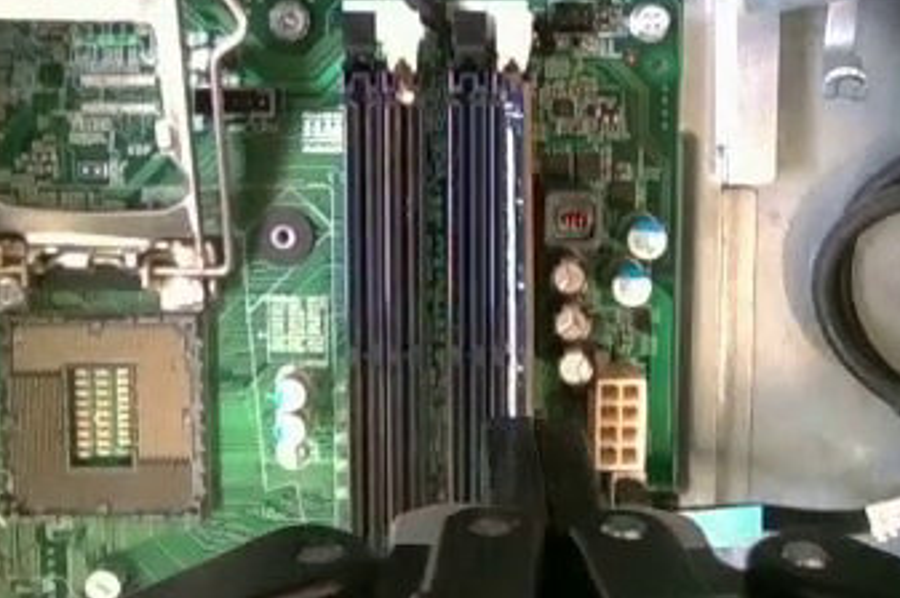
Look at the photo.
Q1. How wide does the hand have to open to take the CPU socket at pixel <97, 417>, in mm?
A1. roughly 39 millimeters

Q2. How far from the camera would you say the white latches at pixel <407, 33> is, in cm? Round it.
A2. roughly 20 centimeters

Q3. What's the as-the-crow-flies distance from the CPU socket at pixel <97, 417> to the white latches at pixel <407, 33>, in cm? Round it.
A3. roughly 10 centimeters

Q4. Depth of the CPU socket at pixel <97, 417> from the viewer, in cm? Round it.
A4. roughly 22 centimeters

